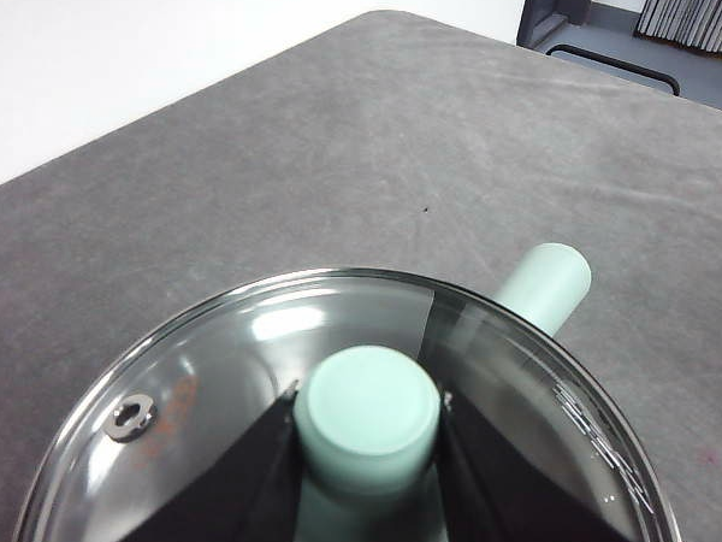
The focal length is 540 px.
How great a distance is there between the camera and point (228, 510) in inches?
2.98

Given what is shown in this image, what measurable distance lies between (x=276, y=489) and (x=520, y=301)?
6.19 inches

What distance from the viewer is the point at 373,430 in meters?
0.103

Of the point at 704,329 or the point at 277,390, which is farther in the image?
the point at 704,329

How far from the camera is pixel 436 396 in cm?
10.8

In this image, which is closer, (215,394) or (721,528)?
(215,394)

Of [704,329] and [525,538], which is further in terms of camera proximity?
[704,329]

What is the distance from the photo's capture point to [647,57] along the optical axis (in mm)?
2620

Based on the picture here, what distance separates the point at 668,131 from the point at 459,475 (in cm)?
59.4

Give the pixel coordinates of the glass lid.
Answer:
(277, 325)

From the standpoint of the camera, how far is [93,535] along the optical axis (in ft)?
0.481

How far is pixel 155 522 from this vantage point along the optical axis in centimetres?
7.4

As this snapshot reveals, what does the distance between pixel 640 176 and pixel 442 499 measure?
1.601ft

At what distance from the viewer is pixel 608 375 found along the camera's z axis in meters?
0.346

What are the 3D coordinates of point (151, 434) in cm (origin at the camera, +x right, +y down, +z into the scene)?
(-6.3, 4.9, 16.7)

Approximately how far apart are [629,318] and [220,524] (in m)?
0.371

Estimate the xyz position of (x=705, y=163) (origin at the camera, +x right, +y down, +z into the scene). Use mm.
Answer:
(335, -105, 529)

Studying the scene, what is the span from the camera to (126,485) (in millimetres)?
158
